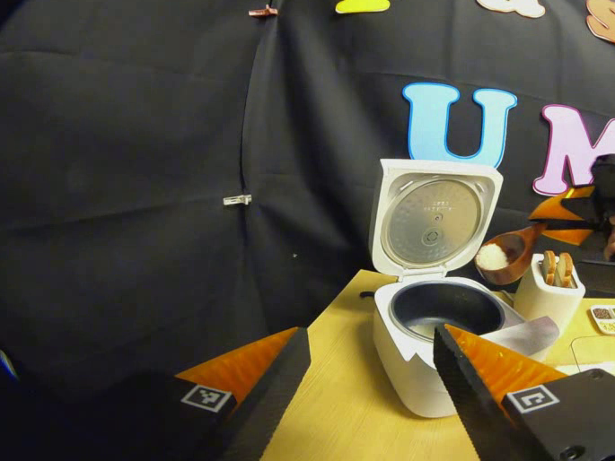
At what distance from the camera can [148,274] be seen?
66.7 cm

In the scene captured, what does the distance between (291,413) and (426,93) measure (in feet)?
2.907

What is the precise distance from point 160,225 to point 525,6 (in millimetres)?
1277

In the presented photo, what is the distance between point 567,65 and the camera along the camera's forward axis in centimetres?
41.9

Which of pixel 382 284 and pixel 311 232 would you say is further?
pixel 311 232

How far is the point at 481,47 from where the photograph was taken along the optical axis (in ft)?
1.749

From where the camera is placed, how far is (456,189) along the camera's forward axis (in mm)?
430

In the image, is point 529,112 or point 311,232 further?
point 311,232

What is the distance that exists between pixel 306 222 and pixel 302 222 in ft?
0.050

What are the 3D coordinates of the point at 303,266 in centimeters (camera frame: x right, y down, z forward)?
(-1.9, 14.6, 100.7)

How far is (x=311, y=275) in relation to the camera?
3.319 ft

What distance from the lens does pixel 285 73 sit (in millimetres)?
801

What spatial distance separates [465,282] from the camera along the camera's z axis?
1.643 ft

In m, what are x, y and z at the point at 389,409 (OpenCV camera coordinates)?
(0.106, 0.328, 0.360)

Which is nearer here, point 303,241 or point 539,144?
point 539,144

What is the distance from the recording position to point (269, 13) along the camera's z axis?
71.7 centimetres

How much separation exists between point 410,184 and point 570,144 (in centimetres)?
59.2

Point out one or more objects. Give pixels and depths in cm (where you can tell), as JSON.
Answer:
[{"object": "round wooden bench", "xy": [348, 447]}, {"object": "white toaster", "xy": [549, 296], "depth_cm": 41.3}, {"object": "white rice cooker", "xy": [411, 375], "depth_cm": 30.9}, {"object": "wooden spoon", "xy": [505, 256]}, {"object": "dark inner pot", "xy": [445, 307], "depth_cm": 51.2}]
